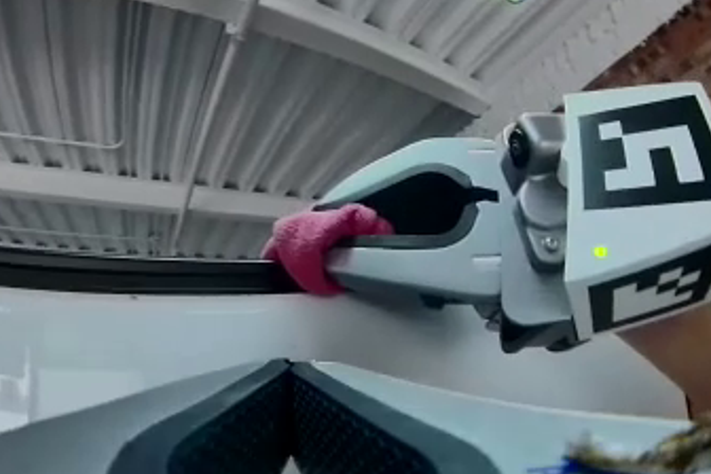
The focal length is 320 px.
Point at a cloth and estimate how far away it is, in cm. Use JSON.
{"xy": [322, 242], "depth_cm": 16.8}
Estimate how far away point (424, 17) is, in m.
1.326
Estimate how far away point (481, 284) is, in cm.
13.8
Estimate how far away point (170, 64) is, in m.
1.360
